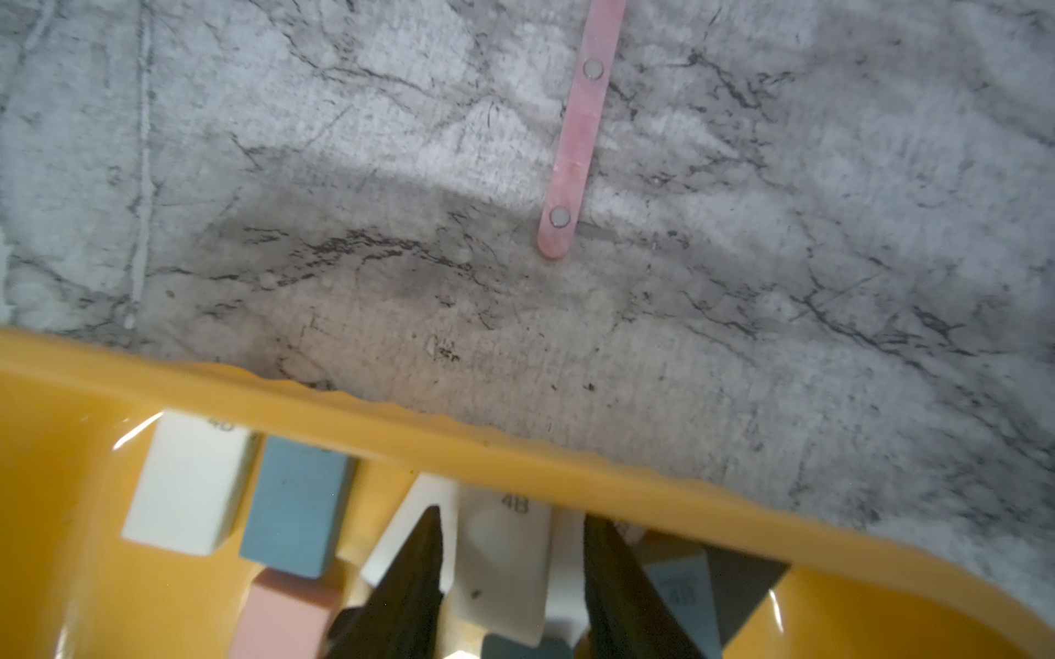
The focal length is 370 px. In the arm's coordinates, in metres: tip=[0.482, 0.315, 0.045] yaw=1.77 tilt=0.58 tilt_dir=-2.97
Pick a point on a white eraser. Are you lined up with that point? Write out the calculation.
White eraser: at (501, 564)
Where the gripper would land: (517, 531)
Offset right in the picture ≈ -0.004 m
Offset up in the picture ≈ -0.006 m
Picture right, in the arm's axes = (cos(yaw), sin(yaw)) = (cos(1.77), sin(1.77)) = (-0.198, 0.980)
Picture up, in the arm's axes = (-sin(yaw), cos(yaw)) = (-0.980, -0.198)
Move = offset right * picture right + offset up * picture up = -0.004 * (-0.198, 0.980) + (-0.006) * (-0.980, -0.198) = (0.007, -0.003) m
Goal = tip + move = (0.482, 0.315) + (0.007, -0.003) = (0.489, 0.312) m
Distance to move = sqrt(0.007^2 + (-0.003)^2) = 0.008 m
Lined up (within 0.02 m)? 0.008 < 0.02, so yes
